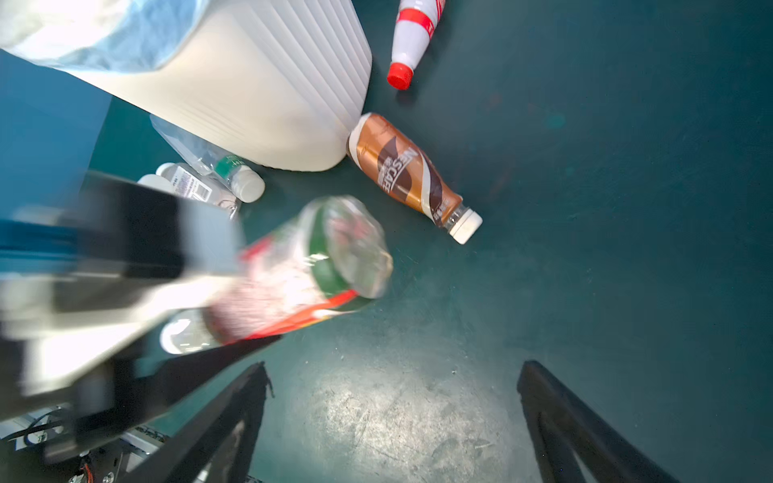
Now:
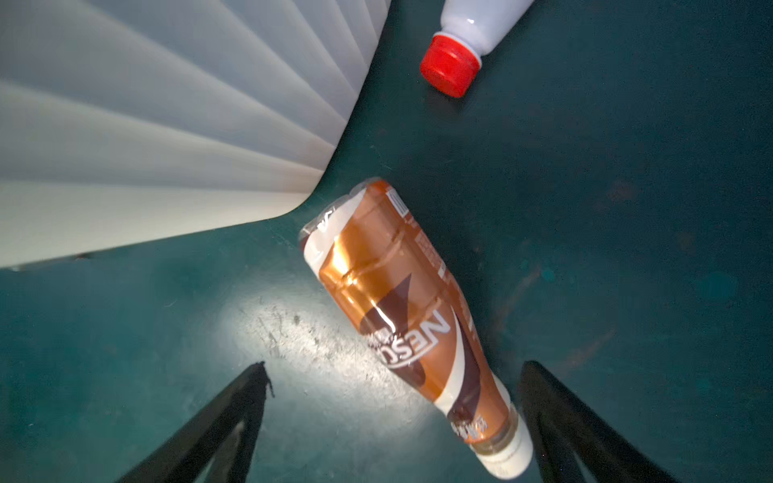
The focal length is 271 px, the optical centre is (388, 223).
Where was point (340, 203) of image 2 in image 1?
[359, 123]
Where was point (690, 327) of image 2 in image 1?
[553, 146]
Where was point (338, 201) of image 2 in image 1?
[358, 124]
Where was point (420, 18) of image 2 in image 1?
[385, 65]
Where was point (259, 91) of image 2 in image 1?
[326, 77]
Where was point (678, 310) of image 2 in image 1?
[544, 141]
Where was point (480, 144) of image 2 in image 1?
[425, 105]
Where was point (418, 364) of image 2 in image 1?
[404, 177]
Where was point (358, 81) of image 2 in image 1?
[362, 94]
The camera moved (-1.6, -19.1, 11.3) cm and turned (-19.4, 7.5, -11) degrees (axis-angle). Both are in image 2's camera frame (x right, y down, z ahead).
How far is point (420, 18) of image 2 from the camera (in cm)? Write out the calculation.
In image 1: (385, 65)
Lens distortion: small, but non-square pixels can throw off triangulation
Depth by eye ~ 17.4 cm
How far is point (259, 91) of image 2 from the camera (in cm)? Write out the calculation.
In image 1: (326, 77)
Lens distortion: small, but non-square pixels can throw off triangulation
Depth by eye ~ 9.1 cm
